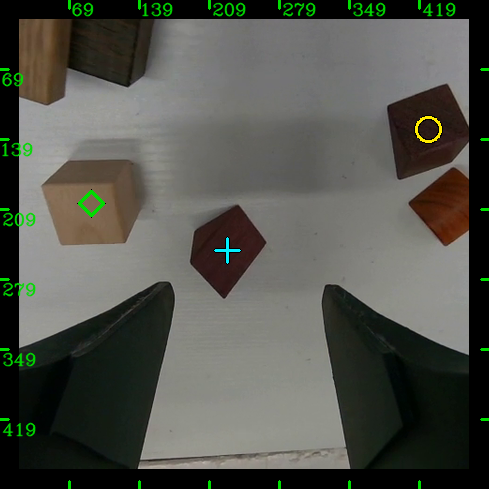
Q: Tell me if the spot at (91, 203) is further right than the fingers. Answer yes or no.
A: no
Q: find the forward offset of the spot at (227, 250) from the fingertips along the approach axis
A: 0.037 meters
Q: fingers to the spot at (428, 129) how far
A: 0.111 meters
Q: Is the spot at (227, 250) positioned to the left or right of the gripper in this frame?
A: left
